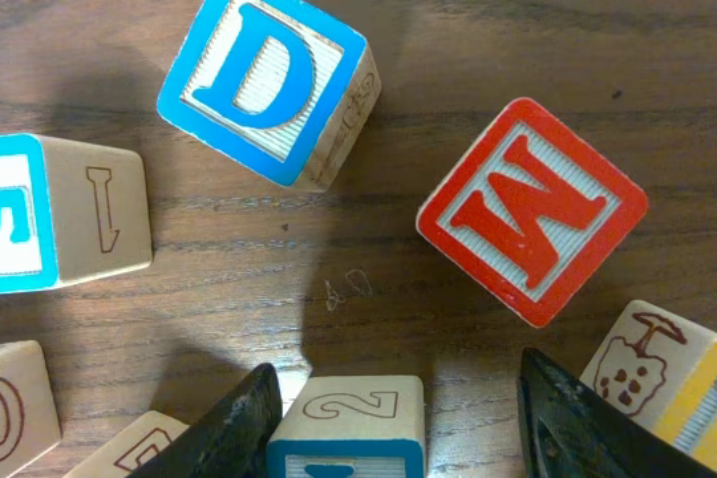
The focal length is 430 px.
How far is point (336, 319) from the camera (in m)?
0.111
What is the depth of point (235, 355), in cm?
11.3
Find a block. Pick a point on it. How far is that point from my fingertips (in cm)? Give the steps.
Where the fingertips would meet: pixel (386, 395), depth ~ 9.5 cm
Block: pixel (56, 191), depth ~ 8.3 cm
Ahead = object depth - fingertip depth = 8.3 - 9.5 = -1.2 cm
Right of the fingertips ~ -6.5 cm
Down from the fingertips ~ -4.4 cm
Distance = sqrt(ahead**2 + right**2 + down**2) = sqrt((-1.2)**2 + (-6.5)**2 + (-4.4)**2) = 7.9 cm
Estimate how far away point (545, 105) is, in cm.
10.4
